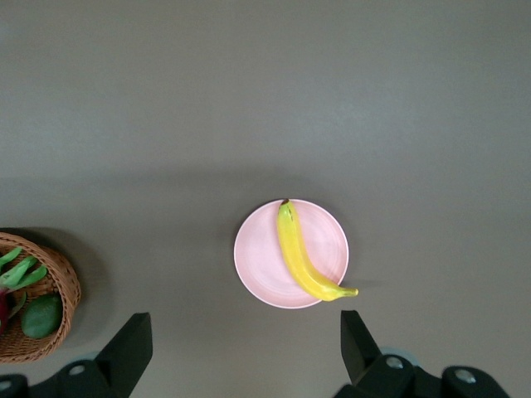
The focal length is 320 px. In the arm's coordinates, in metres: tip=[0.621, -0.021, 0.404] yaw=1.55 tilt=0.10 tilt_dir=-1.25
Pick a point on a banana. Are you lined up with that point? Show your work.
Banana: pixel (299, 257)
Going straight down, the gripper lands at: (279, 201)
Error right in the image ≈ 0.034 m
Error up in the image ≈ -0.090 m
Image right, in the arm's axes = (cos(yaw), sin(yaw)) = (cos(1.55), sin(1.55)) = (0.021, 1.000)
Image up, in the arm's axes = (-sin(yaw), cos(yaw)) = (-1.000, 0.021)
Move = error right * image right + error up * image up = 0.034 * (0.021, 1.000) + (-0.090) * (-1.000, 0.021) = (0.091, 0.032) m
Goal = tip + move = (0.621, -0.021) + (0.091, 0.032) = (0.712, 0.011) m
Distance to move = sqrt(0.091^2 + 0.032^2) = 0.096 m
Lined up (within 0.02 m)? 0.096 >= 0.02, so no
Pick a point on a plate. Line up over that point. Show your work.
Plate: pixel (256, 260)
Going straight down, the gripper lands at: (279, 201)
Error right in the image ≈ -0.042 m
Error up in the image ≈ -0.108 m
Image right, in the arm's axes = (cos(yaw), sin(yaw)) = (cos(1.55), sin(1.55)) = (0.021, 1.000)
Image up, in the arm's axes = (-sin(yaw), cos(yaw)) = (-1.000, 0.021)
Move = error right * image right + error up * image up = -0.042 * (0.021, 1.000) + (-0.108) * (-1.000, 0.021) = (0.107, -0.044) m
Goal = tip + move = (0.621, -0.021) + (0.107, -0.044) = (0.728, -0.065) m
Distance to move = sqrt(0.107^2 + (-0.044)^2) = 0.116 m
Lined up to begin with (within 0.02 m)? 0.116 >= 0.02, so no
